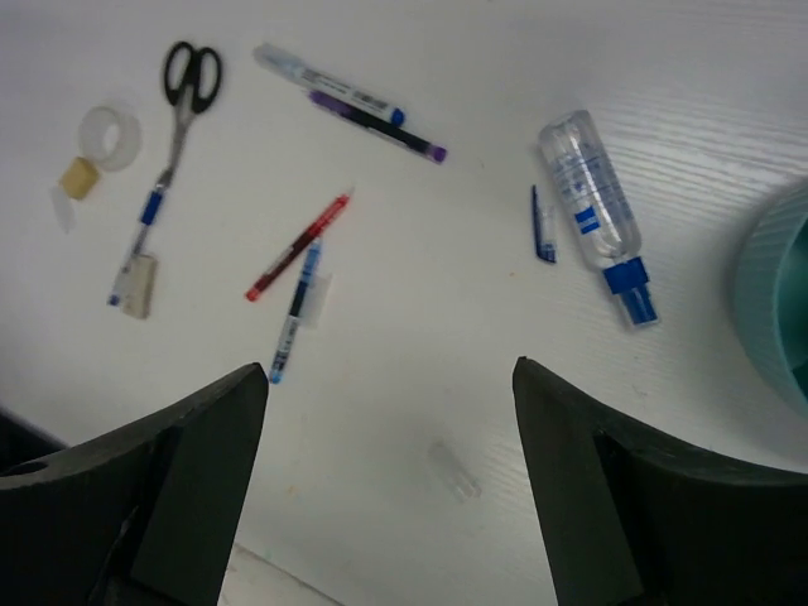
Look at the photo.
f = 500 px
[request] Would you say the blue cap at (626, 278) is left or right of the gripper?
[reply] Right
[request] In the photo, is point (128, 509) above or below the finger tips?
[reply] Below
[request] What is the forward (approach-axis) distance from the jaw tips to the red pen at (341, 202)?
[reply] 20.7cm
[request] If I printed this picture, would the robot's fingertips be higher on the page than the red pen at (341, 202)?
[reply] No
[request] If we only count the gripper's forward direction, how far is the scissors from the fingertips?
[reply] 31.3cm
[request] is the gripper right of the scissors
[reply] Yes
